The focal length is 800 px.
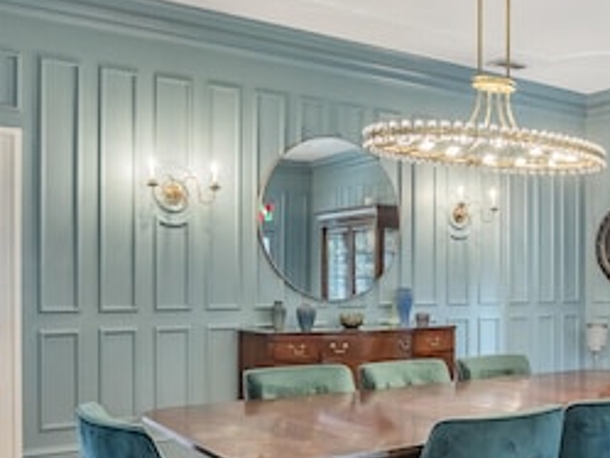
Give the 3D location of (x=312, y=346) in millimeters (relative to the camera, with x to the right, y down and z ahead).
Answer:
(63, 777, 5254)

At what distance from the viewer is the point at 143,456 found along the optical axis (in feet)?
6.87

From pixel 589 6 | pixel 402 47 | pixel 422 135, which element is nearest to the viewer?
pixel 422 135

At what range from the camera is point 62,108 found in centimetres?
504

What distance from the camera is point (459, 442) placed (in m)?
2.11

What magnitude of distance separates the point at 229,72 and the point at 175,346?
1.85 meters

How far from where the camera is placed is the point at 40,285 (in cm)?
492

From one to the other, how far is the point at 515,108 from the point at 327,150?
2023 millimetres

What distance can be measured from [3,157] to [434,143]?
8.66 feet

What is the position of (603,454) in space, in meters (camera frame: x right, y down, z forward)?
(0.96, 0.73, 2.44)

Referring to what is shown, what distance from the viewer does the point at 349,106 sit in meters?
6.05

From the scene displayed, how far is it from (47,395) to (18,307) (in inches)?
21.5

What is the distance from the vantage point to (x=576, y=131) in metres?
7.29

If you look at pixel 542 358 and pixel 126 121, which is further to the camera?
pixel 542 358

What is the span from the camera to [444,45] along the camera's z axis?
5939mm

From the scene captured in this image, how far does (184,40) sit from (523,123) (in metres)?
3.07

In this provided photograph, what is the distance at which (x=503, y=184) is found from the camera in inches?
268

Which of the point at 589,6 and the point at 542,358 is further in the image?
the point at 542,358

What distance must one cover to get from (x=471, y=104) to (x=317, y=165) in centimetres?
157

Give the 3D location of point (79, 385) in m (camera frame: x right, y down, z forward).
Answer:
(-1.33, 0.95, 4.97)

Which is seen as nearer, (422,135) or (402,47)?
(422,135)

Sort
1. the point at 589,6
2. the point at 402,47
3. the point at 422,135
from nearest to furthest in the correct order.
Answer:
1. the point at 422,135
2. the point at 589,6
3. the point at 402,47

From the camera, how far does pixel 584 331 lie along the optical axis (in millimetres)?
7141
